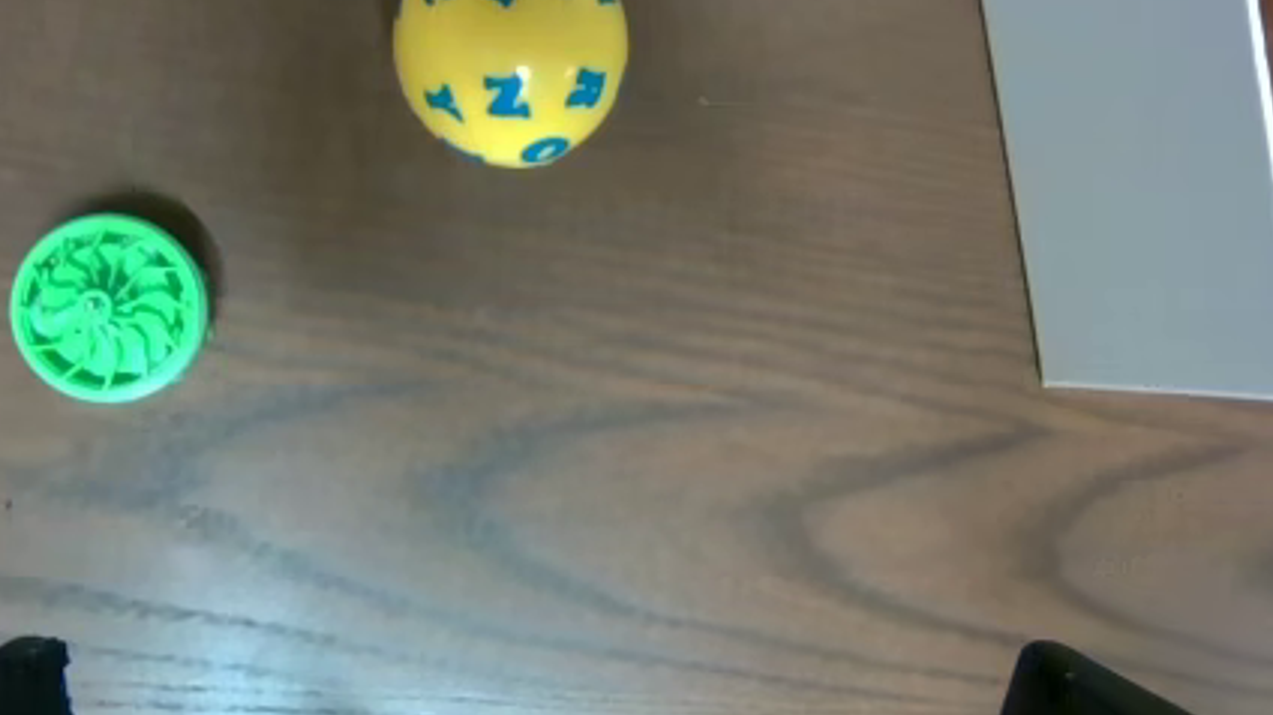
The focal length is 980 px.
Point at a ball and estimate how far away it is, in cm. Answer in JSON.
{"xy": [511, 34], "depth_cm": 24.4}
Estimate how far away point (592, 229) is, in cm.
31.4
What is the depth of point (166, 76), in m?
0.292
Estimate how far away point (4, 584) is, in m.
0.285
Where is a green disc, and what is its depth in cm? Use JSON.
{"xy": [112, 292], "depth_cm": 26.6}
